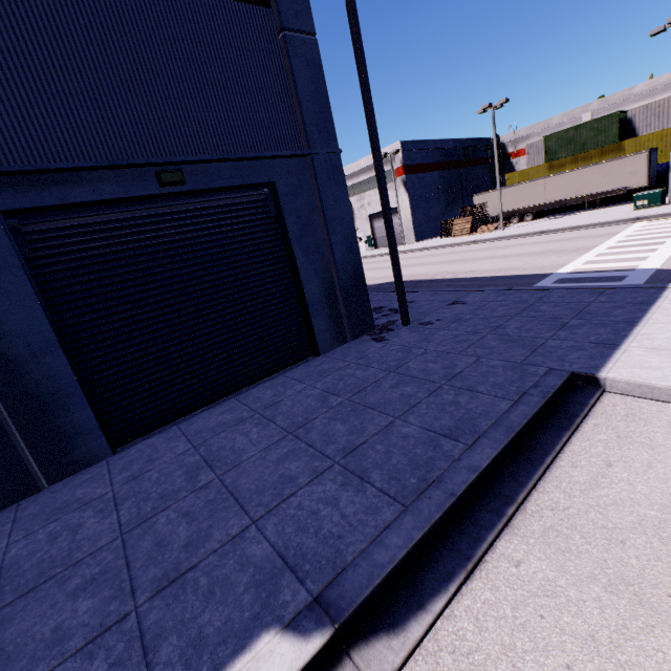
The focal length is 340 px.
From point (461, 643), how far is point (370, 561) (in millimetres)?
871

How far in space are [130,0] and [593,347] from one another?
33.6 feet

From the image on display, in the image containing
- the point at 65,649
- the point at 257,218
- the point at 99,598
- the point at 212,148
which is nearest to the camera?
the point at 65,649

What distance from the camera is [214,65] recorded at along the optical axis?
22.4 ft

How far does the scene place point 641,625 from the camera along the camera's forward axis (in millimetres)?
2453

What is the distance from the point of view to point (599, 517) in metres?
3.29

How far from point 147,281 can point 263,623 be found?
6142 millimetres

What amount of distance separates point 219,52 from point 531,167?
41.4 metres

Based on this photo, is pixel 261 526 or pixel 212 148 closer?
pixel 261 526

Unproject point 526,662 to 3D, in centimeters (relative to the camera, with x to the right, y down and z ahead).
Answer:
(137, 234, 240)

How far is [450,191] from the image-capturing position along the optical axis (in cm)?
4284

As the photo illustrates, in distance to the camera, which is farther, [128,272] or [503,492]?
[128,272]

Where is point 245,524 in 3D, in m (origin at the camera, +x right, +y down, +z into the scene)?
(-1.04, 2.19, 3.88)

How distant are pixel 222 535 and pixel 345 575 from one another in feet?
5.20

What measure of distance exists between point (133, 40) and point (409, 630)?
9.30m

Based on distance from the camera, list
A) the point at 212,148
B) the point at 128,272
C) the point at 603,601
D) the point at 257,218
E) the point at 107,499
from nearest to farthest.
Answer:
the point at 603,601 < the point at 107,499 < the point at 128,272 < the point at 212,148 < the point at 257,218

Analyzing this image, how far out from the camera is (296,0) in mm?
7555

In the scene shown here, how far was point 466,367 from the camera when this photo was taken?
637cm

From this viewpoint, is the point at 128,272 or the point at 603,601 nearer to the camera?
the point at 603,601

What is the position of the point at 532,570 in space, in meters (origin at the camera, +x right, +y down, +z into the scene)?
(1.74, 2.08, 2.97)

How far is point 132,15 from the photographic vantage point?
594 centimetres

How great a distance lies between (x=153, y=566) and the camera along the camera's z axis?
3.61 metres

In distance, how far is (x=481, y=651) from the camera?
252 centimetres
